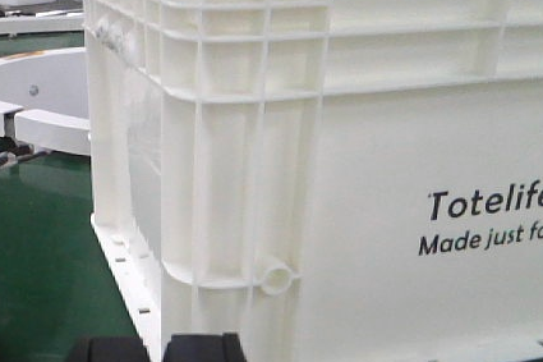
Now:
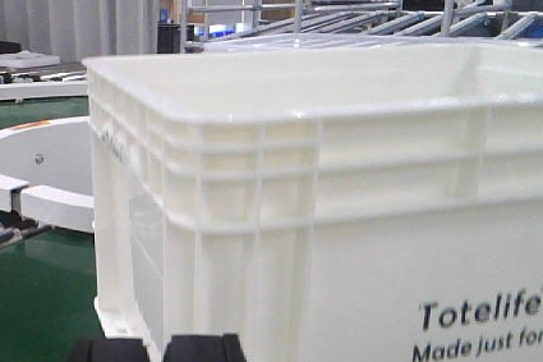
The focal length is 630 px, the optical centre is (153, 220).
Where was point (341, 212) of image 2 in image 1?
[351, 86]
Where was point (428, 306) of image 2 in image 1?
[438, 194]
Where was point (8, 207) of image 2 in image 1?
[1, 132]
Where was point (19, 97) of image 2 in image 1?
[13, 32]
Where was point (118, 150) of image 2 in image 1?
[113, 42]
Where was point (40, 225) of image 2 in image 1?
[35, 150]
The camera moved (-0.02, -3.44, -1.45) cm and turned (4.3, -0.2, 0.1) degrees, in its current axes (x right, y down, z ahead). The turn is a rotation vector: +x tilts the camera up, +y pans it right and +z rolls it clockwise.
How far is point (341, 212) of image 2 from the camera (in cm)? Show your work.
Match in image 1: (351, 86)
Lens distortion: small
Without the rotation = (351, 86) rotated by (-4.3, 0.2, -0.1) degrees = (351, 134)
Disparity in y = 134 - 212 = -78 px
Pixels from centre = 134 - 220 = -86 px
Depth = (focal length × move down - pixels from centre × move ahead) / disparity = (630 × (-3.44) - (-86) × (-1.45)) / (-78) = (-2167.2 - 124.7) / (-78) = -2291.9 / (-78) = 29.4 cm
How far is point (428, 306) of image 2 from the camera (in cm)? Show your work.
Match in image 1: (438, 194)
Lens distortion: small
Without the rotation = (438, 194) rotated by (-4.3, 0.2, -0.1) degrees = (441, 241)
Disparity in y = 241 - 306 = -65 px
Pixels from centre = 241 - 220 = 21 px
Depth = (focal length × move down - pixels from centre × move ahead) / disparity = (630 × (-3.44) - 21 × (-1.45)) / (-65) = (-2167.2 - (-30.45)) / (-65) = -2136.75 / (-65) = 32.9 cm
